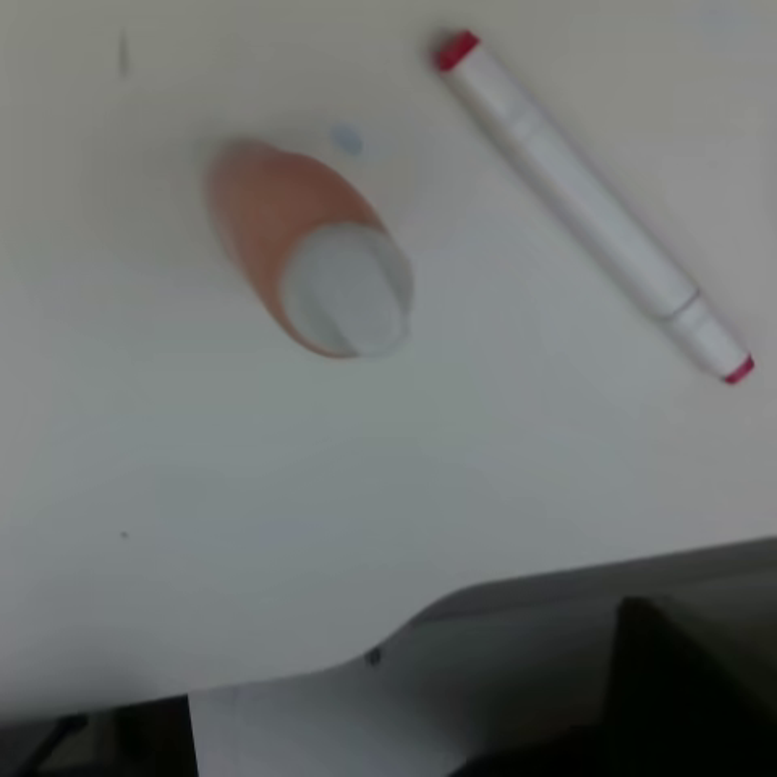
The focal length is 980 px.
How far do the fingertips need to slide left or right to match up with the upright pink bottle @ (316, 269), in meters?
right 0.01
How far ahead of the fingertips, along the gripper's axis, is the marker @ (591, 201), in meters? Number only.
0.17
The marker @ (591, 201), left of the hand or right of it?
right
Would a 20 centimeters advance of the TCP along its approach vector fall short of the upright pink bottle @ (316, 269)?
nope
